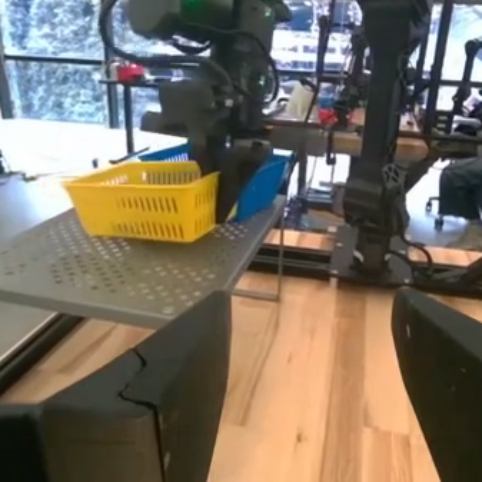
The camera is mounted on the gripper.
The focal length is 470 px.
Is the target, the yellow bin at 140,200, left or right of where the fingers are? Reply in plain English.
For alignment with the yellow bin at 140,200, the direction of travel is left.
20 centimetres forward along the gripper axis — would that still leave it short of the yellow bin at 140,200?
yes
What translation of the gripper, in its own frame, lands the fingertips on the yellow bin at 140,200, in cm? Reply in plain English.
Using the gripper's own axes, the move from the fingertips to the yellow bin at 140,200 is 13.3 centimetres to the left, 6.4 centimetres down and 30.5 centimetres forward.
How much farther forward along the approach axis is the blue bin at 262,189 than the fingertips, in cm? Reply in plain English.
The remaining forward travel before the fingers are even with the blue bin at 262,189 is 41.8 centimetres.
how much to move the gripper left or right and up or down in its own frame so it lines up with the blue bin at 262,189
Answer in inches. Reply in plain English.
Aligning the claw with the blue bin at 262,189 in the gripper frame takes 1.1 inches to the left and 3.3 inches down.
